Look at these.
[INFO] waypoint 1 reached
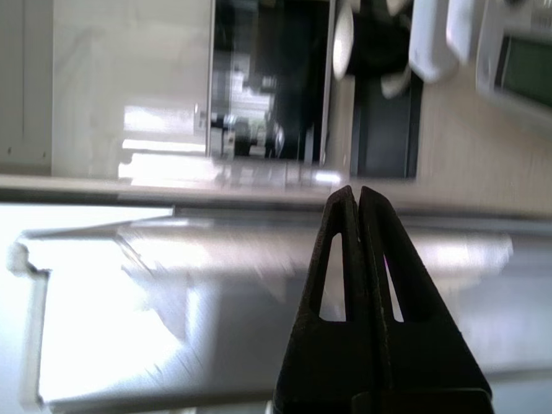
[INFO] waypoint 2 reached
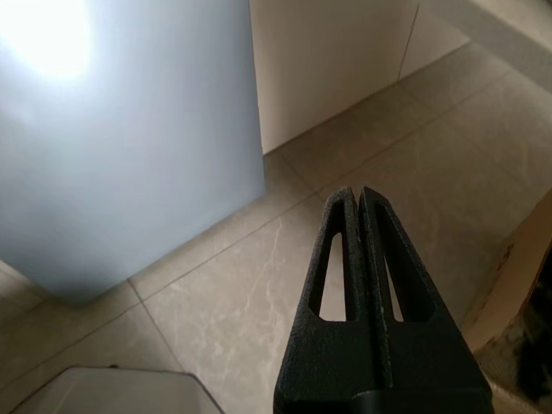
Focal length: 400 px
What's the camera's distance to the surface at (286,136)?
About 1273 millimeters.
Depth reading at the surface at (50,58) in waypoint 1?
About 1155 millimeters.
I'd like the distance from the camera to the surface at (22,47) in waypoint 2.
About 603 millimeters.
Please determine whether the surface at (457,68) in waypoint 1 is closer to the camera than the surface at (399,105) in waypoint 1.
Yes.
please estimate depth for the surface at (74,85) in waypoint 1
About 1196 millimeters.
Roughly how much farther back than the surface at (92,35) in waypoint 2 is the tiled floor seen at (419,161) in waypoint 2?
About 695 millimeters.
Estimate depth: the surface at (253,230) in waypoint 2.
About 1241 millimeters.
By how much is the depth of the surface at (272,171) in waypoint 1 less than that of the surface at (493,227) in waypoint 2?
242 millimeters.
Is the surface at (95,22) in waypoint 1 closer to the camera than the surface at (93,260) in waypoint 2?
No.
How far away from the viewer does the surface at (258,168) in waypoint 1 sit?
About 950 millimeters.
